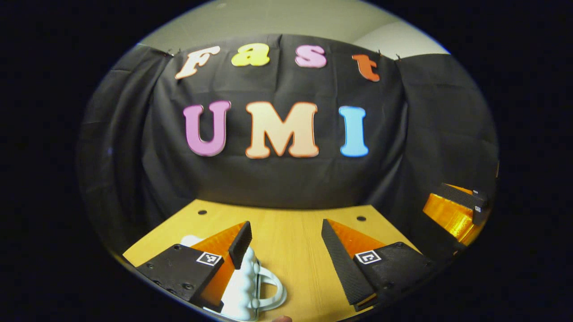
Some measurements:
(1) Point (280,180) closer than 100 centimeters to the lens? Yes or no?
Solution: Yes.
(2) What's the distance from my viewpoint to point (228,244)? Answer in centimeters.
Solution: Approximately 8.7 centimeters.
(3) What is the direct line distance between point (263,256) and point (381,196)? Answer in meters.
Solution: Approximately 0.718 meters.
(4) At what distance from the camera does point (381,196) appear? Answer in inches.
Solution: Approximately 27.2 inches.
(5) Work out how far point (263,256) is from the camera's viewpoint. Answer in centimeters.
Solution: Approximately 36.8 centimeters.
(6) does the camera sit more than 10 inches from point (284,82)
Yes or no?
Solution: Yes.
